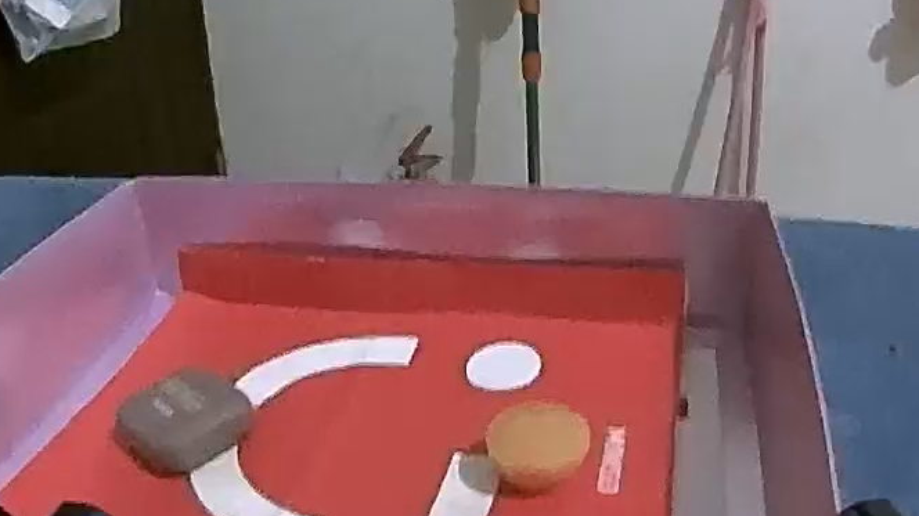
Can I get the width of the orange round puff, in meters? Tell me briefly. The orange round puff: about 0.039 meters.
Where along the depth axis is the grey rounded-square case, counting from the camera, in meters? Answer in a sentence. The camera is 0.317 meters from the grey rounded-square case.
